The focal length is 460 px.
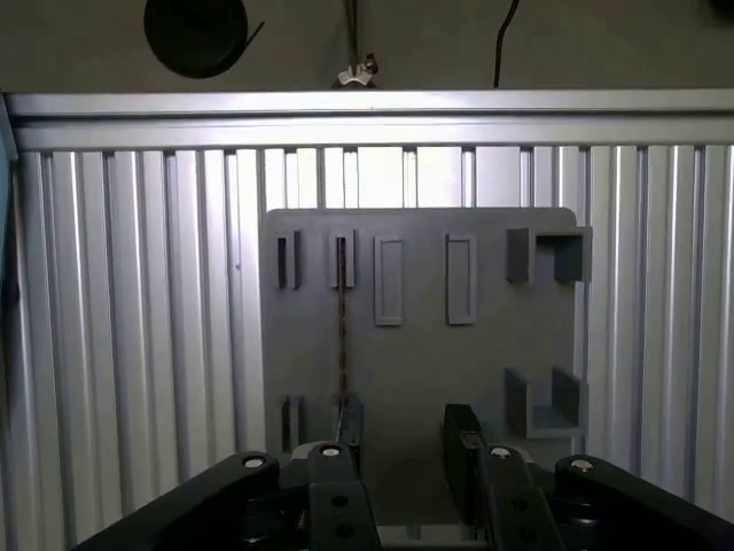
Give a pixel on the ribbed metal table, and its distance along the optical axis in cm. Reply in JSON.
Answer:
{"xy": [138, 344], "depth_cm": 30.2}

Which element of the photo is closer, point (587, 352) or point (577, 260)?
point (577, 260)

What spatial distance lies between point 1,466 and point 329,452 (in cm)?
31.7

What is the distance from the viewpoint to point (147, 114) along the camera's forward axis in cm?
29.2

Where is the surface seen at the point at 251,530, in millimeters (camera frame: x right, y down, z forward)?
(-26, 56, 101)

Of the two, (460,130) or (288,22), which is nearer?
(460,130)

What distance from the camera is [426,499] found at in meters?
0.309

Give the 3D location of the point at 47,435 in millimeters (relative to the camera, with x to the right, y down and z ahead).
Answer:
(-217, 105, 304)

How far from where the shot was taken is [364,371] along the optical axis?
30.1 centimetres

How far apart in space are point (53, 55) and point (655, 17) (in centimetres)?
146.4

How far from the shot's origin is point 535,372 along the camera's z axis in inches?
11.96

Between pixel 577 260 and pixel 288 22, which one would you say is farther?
pixel 288 22

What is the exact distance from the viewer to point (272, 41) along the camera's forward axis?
3.507ft

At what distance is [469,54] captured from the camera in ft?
3.550

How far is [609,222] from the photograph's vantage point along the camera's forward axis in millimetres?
306

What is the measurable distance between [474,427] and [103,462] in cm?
28.3

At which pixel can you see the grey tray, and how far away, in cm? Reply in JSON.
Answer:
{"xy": [424, 344], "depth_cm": 30.0}

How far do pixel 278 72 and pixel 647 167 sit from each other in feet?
3.161

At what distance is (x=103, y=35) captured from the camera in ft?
3.504
